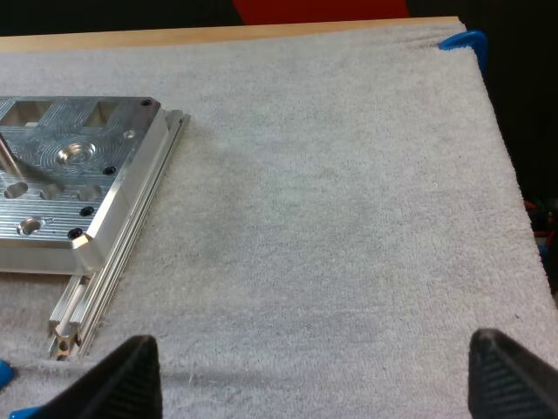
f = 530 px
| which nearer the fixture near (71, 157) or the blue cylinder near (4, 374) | The blue cylinder |
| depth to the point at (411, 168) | 0.49 m |
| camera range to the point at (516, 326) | 0.36 m |
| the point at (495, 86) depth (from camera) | 1.08 m |
